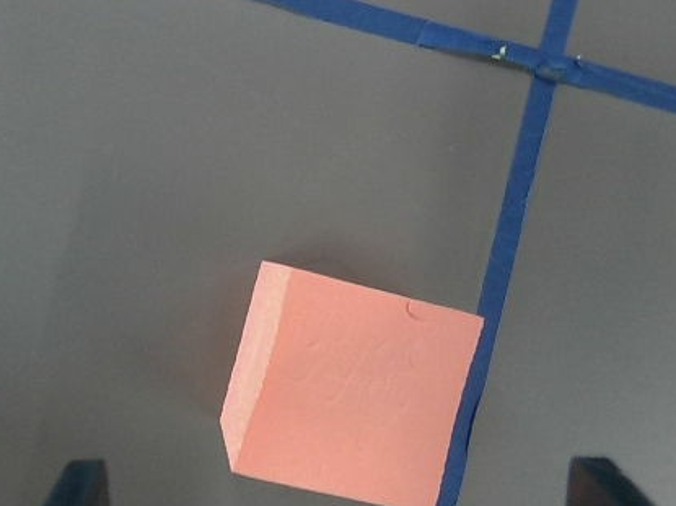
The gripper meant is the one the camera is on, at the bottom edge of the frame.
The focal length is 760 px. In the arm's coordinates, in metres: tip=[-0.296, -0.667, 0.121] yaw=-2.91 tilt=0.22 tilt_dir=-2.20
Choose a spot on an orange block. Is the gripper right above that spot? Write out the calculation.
Orange block: pixel (349, 376)
Spot straight below the gripper: (291, 422)
Gap right in the image ~ 0.017 m
Gap up in the image ~ 0.012 m
Image right, in the arm's axes = (cos(yaw), sin(yaw)) = (cos(-2.91), sin(-2.91)) = (-0.973, -0.230)
Image up, in the arm's axes = (-sin(yaw), cos(yaw)) = (0.230, -0.973)
Move = gap right * image right + gap up * image up = 0.017 * (-0.973, -0.230) + 0.012 * (0.230, -0.973) = (-0.014, -0.016) m
Goal = tip + move = (-0.296, -0.667) + (-0.014, -0.016) = (-0.310, -0.683) m
Distance to move = sqrt((-0.014)**2 + (-0.016)**2) = 0.021 m
Lined up (within 0.02 m)? 0.021 >= 0.02, so no
